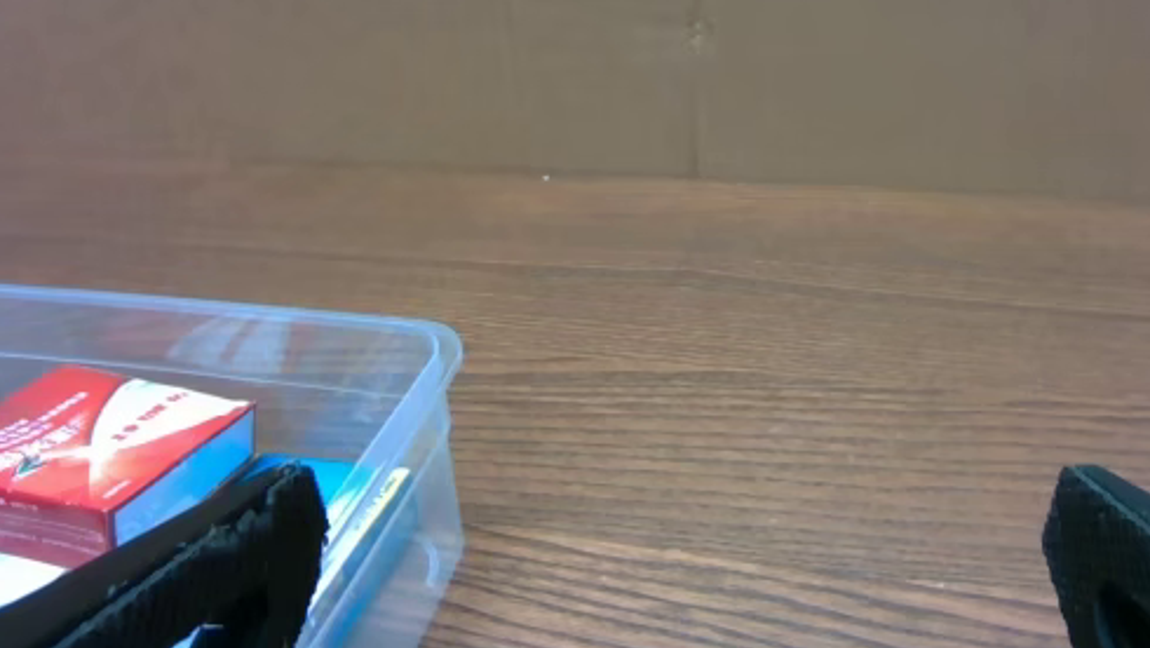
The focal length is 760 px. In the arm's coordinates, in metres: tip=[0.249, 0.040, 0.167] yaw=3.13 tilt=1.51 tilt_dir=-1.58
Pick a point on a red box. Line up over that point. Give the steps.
Red box: pixel (104, 447)
Where the gripper would land: below the picture
Gap right in the picture: about -0.202 m
Gap up in the picture: about 0.129 m
Picture right, in the arm's axes = (cos(yaw), sin(yaw)) = (cos(3.13), sin(3.13)) = (-1.000, 0.012)
Picture up, in the arm's axes = (-sin(yaw), cos(yaw)) = (-0.012, -1.000)
Move = gap right * picture right + gap up * picture up = -0.202 * (-1.000, 0.012) + 0.129 * (-0.012, -1.000) = (0.200, -0.131) m
Target = tip + move = (0.249, 0.040) + (0.200, -0.131) = (0.449, -0.091) m
Distance to move = sqrt(0.200^2 + (-0.131)^2) = 0.239 m
Lined up to begin with (within 0.02 m)? 0.239 >= 0.02, so no
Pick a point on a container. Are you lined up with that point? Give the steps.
Container: pixel (343, 374)
Where the gripper would land: below the picture
Gap right in the picture: about -0.130 m
Gap up in the picture: about 0.165 m
Picture right, in the arm's axes = (cos(yaw), sin(yaw)) = (cos(3.13), sin(3.13)) = (-1.000, 0.012)
Picture up, in the arm's axes = (-sin(yaw), cos(yaw)) = (-0.012, -1.000)
Move = gap right * picture right + gap up * picture up = -0.130 * (-1.000, 0.012) + 0.165 * (-0.012, -1.000) = (0.128, -0.167) m
Target = tip + move = (0.249, 0.040) + (0.128, -0.167) = (0.377, -0.127) m
Distance to move = sqrt(0.128^2 + (-0.167)^2) = 0.210 m
Lined up (within 0.02 m)? 0.210 >= 0.02, so no
